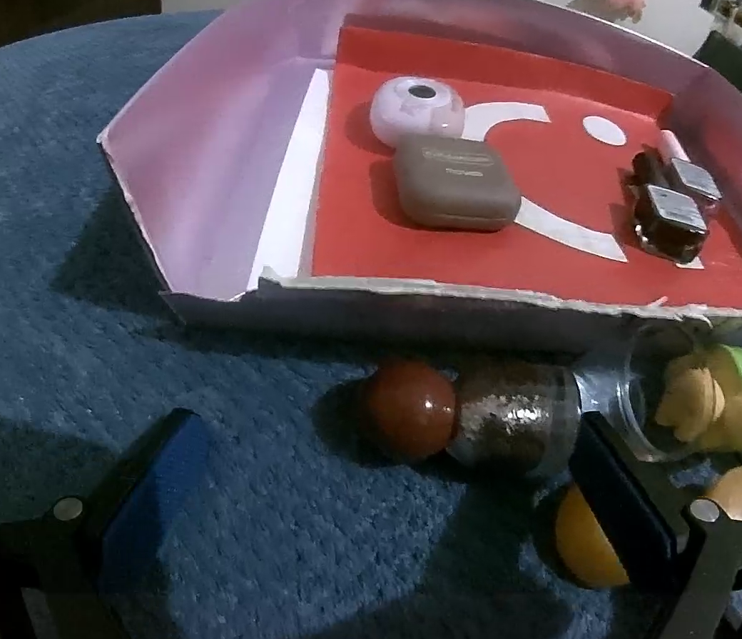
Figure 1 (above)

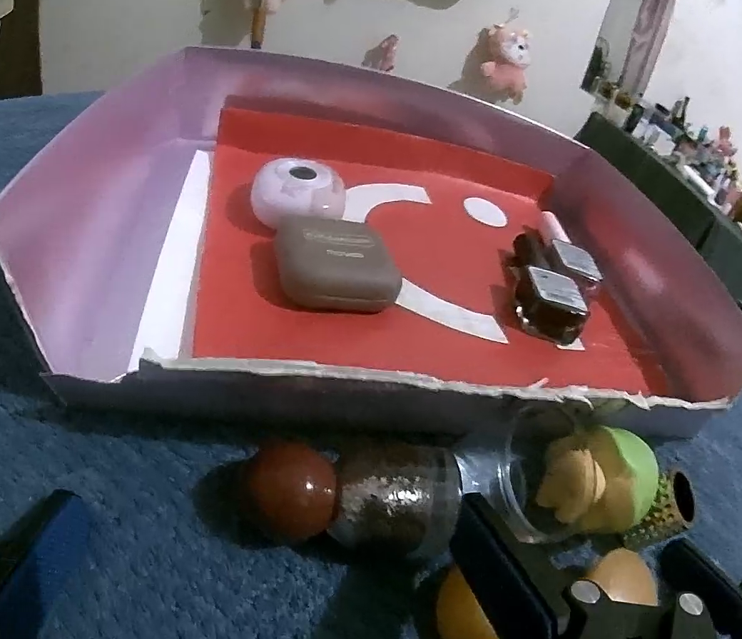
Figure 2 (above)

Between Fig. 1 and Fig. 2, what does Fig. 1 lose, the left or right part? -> Right
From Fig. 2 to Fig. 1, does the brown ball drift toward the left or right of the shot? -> Right
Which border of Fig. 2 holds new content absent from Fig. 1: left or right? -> Right
